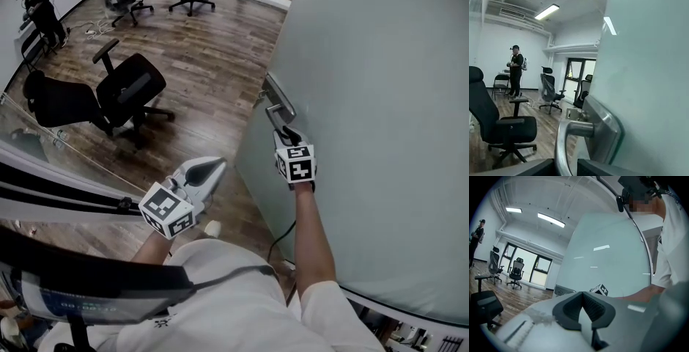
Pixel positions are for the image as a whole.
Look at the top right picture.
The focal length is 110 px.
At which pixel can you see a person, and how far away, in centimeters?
(517, 70), 287.0 centimeters

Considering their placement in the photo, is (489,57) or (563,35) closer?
(489,57)

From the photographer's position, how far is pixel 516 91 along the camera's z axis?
9.810 ft

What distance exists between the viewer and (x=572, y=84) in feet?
12.986

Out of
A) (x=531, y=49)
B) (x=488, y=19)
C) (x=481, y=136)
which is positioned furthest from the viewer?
(x=531, y=49)

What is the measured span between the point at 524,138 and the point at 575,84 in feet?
10.132

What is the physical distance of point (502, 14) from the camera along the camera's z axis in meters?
2.649

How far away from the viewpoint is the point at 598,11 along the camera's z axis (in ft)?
9.695

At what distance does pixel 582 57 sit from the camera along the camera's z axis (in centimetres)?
359.5

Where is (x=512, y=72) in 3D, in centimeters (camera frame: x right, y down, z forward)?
(-191.2, -50.3, 284.1)

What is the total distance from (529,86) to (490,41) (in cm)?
210.5

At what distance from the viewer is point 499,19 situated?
8.655 feet

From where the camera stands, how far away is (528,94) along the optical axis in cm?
352.4

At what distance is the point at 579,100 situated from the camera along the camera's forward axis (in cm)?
267.0

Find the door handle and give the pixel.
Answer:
(565,162)

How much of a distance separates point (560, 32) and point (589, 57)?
5.494 ft

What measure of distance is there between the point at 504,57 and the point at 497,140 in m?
3.369

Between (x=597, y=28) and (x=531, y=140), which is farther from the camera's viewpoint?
(x=597, y=28)

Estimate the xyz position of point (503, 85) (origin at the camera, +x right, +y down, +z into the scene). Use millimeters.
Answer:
(-2256, -137, 2855)
